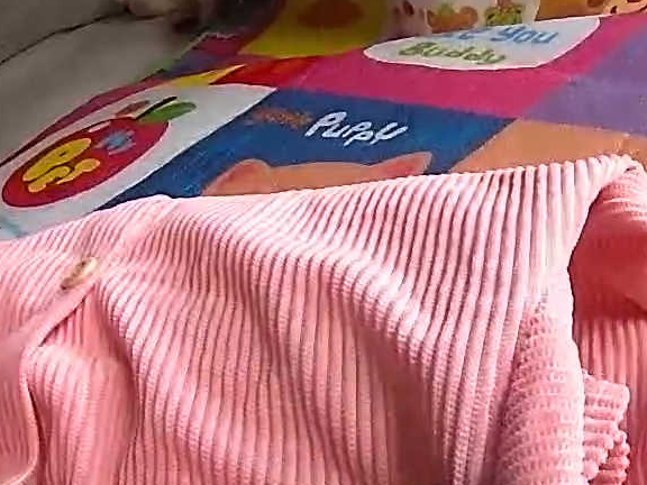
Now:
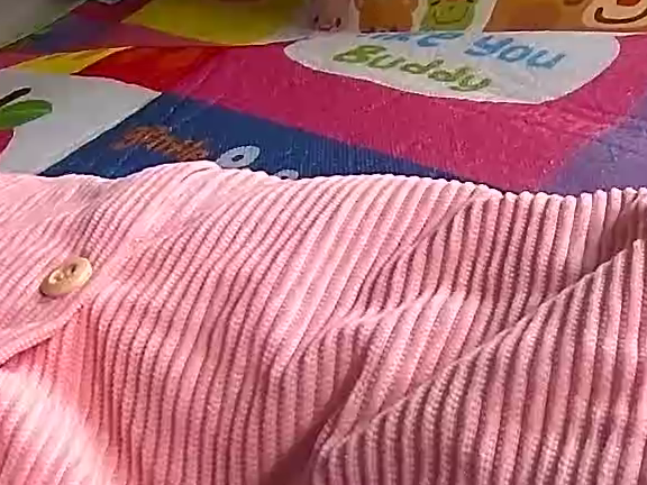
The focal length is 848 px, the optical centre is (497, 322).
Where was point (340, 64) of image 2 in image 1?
[403, 57]
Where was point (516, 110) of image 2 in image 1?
[519, 72]
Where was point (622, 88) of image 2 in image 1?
[594, 49]
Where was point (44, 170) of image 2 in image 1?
[192, 139]
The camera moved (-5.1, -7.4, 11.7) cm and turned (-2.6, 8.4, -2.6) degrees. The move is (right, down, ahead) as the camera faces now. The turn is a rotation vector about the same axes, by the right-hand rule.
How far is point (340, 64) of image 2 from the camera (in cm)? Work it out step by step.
Match in image 1: (403, 57)
Lens distortion: too large to triangulate
Depth ≈ 34.2 cm
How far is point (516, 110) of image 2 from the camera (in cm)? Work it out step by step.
Match in image 1: (519, 72)
Lens distortion: too large to triangulate
Depth ≈ 29.8 cm
